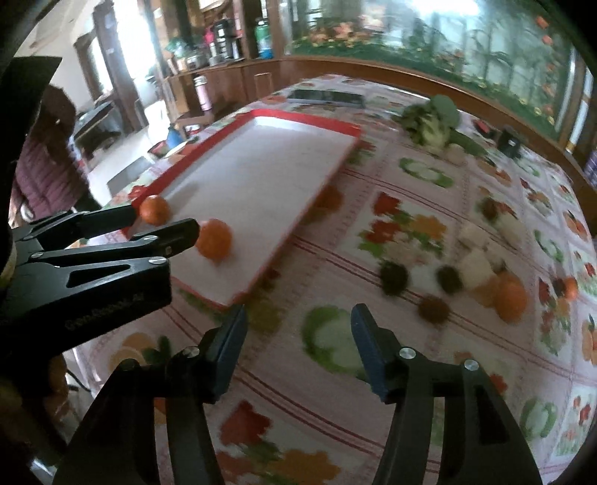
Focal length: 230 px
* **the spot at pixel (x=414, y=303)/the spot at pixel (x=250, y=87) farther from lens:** spot at pixel (x=250, y=87)
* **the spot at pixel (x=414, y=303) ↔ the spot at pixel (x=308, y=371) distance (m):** 0.101
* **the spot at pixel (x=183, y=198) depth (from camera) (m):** 0.258
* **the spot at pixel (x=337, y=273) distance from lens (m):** 0.191
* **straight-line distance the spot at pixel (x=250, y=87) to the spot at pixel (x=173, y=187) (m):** 1.332
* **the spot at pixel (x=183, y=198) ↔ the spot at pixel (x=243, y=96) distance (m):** 1.369
